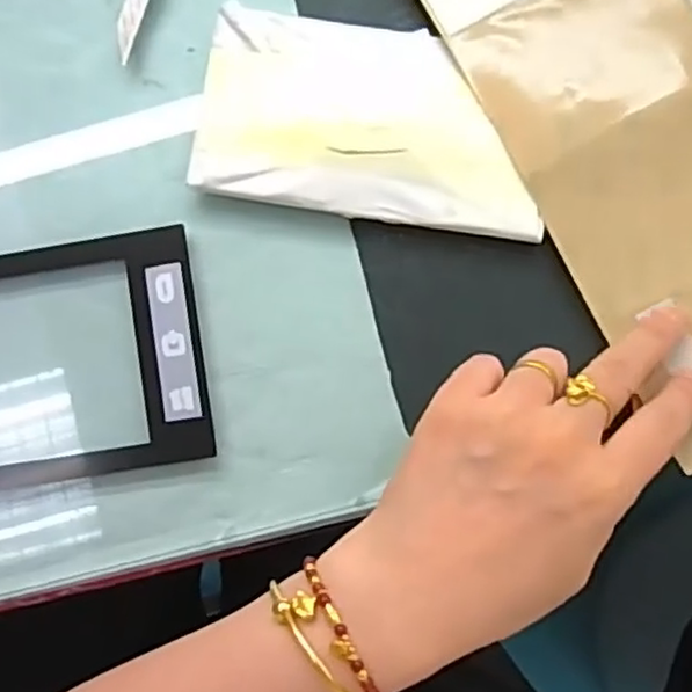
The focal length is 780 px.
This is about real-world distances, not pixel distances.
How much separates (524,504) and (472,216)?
12.8cm

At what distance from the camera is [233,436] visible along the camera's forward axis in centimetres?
33.1

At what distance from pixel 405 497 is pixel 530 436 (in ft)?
0.157

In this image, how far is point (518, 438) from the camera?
0.881 ft

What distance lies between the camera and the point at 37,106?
359 millimetres

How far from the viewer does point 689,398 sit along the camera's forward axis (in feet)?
0.997

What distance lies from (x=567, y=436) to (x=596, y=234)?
3.93 inches

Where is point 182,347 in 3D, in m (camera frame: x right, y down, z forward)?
(-0.070, 0.001, 0.331)

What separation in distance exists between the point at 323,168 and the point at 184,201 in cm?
6.1

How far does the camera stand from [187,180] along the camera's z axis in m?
0.338

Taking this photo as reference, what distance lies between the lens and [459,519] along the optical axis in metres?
0.264

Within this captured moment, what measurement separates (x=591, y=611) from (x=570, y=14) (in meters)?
0.872

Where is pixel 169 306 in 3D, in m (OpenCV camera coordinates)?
(-0.076, -0.016, 0.332)

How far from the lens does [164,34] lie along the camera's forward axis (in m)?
0.356

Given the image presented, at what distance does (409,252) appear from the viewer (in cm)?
33.8

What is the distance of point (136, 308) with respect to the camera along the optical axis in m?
0.331

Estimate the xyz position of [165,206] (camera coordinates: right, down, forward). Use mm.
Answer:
(-79, -59, 340)

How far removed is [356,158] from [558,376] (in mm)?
122
